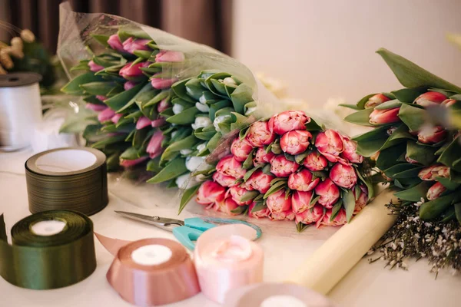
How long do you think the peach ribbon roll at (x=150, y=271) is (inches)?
4.2 in.

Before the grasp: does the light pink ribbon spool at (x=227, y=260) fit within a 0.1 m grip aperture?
Yes.

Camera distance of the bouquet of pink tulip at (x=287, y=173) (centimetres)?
83.4 cm.

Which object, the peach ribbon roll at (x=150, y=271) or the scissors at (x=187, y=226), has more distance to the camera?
The scissors.

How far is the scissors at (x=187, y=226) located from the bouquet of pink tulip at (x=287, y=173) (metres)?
0.127 m.

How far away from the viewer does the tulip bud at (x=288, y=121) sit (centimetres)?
82.8 cm.

